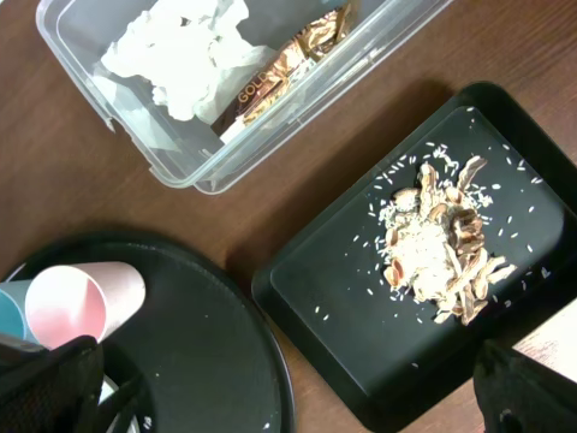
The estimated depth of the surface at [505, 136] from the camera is 13.5 inches.
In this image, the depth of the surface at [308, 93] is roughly 13.2 inches.
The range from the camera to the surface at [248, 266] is 15.3 inches.
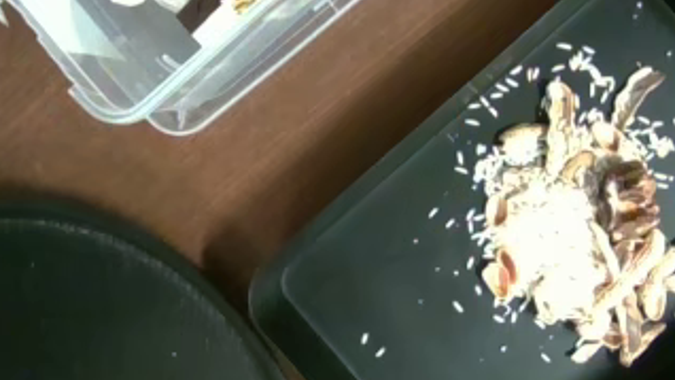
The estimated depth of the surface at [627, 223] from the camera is 13.5 inches.
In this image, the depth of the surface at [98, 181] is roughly 15.5 inches.
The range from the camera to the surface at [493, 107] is 14.3 inches.
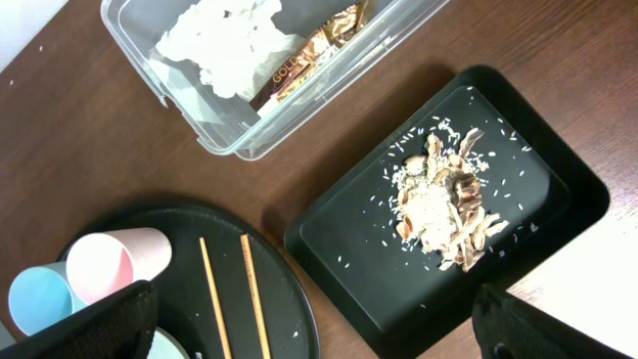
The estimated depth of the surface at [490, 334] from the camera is 3.4 inches.
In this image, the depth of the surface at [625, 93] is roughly 13.2 inches.
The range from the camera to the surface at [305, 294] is 14.7 inches.
